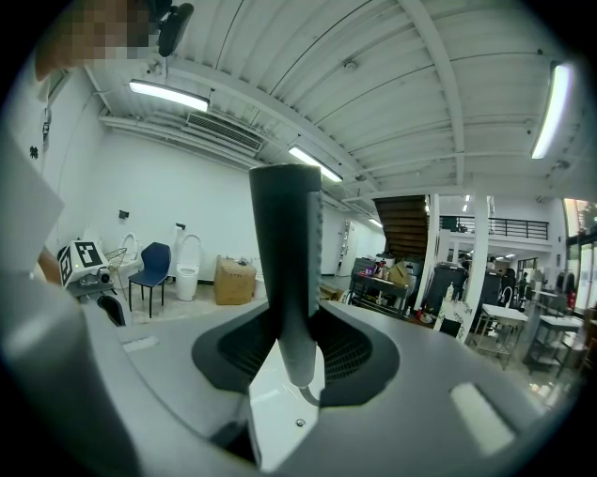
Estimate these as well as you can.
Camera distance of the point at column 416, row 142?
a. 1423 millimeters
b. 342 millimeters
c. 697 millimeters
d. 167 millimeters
a.
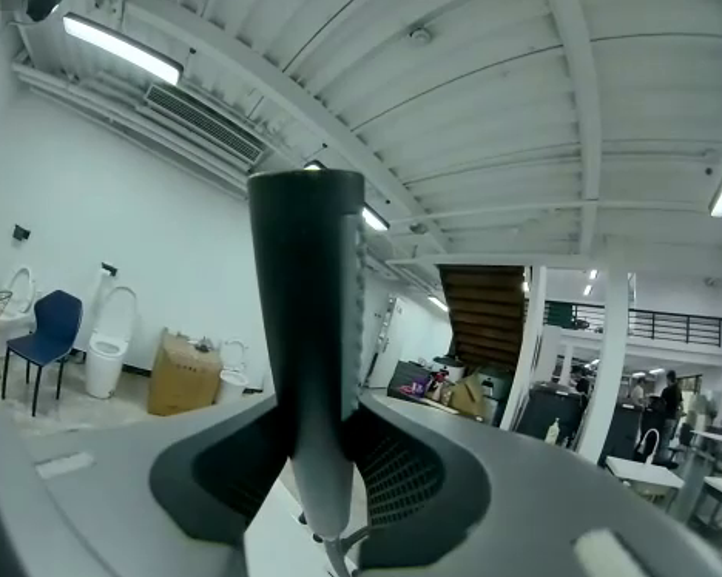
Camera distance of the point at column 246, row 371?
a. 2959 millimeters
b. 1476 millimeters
a.
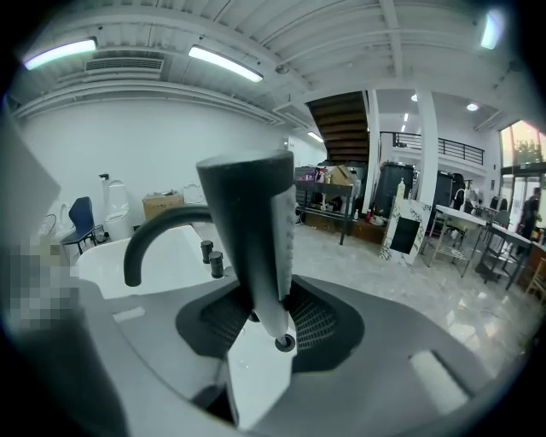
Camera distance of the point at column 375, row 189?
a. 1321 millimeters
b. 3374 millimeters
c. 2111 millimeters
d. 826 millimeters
c.
